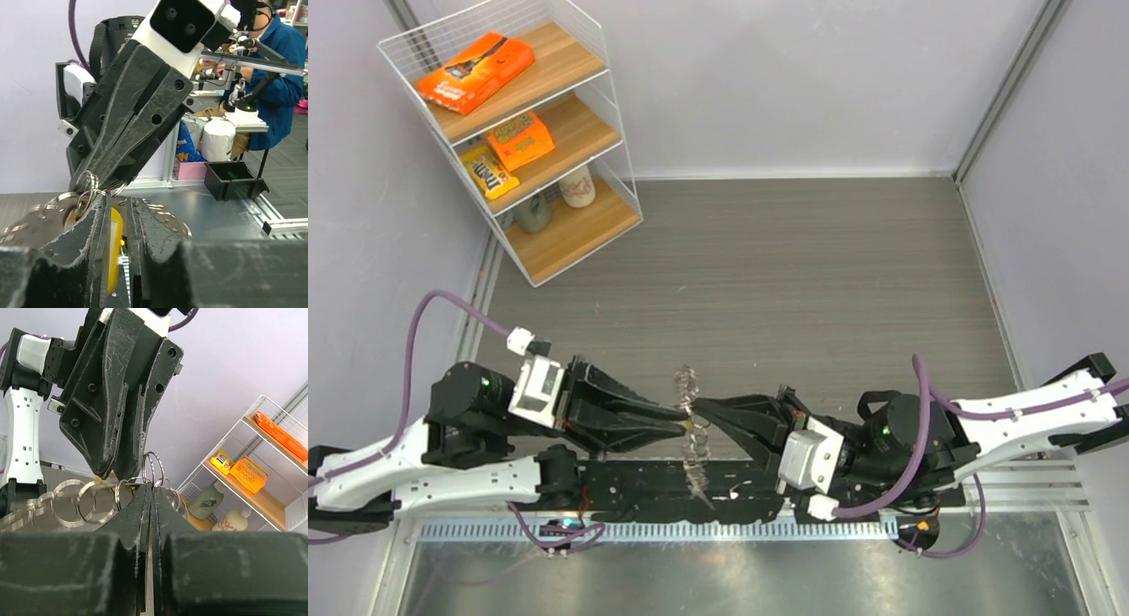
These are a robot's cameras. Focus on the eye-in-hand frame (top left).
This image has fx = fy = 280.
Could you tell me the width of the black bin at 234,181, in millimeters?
about 172 mm

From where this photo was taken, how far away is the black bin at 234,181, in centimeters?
about 81.1 cm

